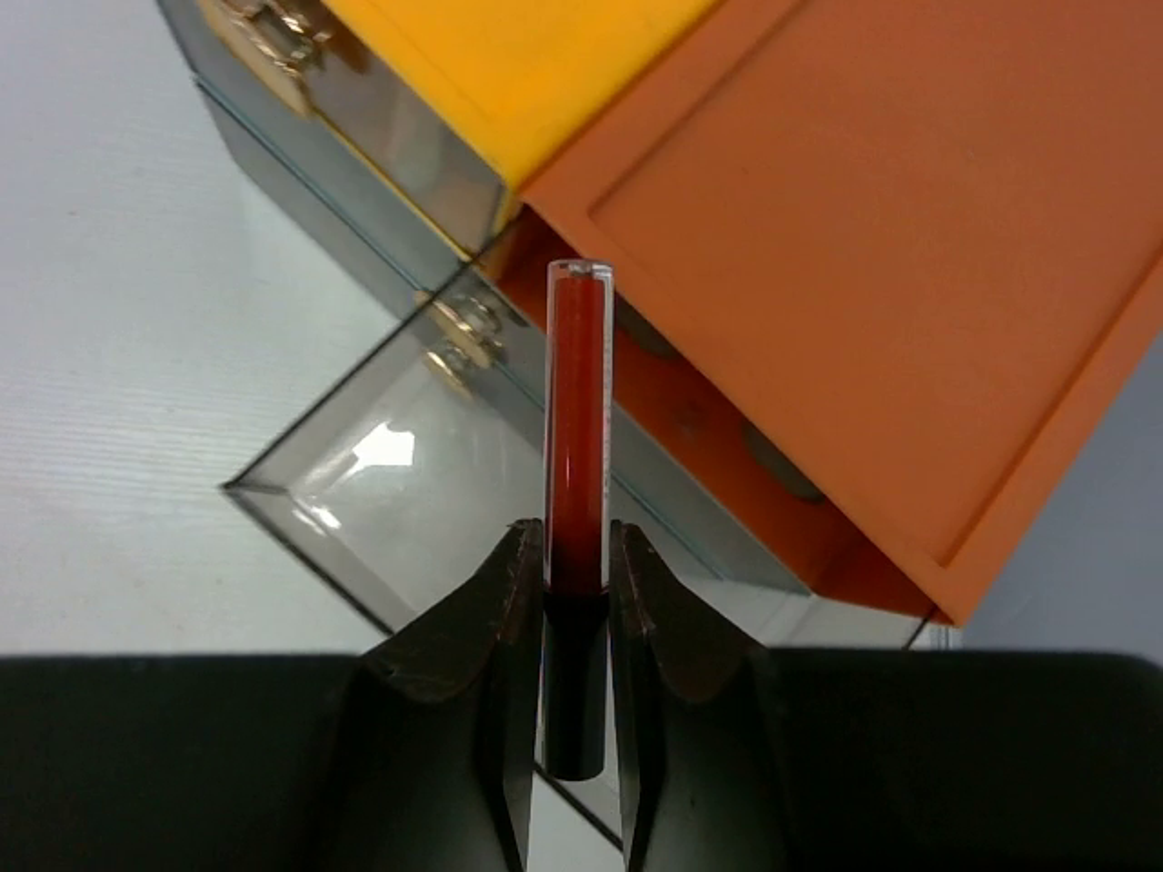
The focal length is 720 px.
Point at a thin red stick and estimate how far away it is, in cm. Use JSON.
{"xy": [576, 418], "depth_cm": 12.8}
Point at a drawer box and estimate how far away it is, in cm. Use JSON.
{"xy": [873, 238], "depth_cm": 20.0}
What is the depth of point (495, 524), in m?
0.40
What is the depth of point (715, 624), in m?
0.09
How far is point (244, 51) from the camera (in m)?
0.20
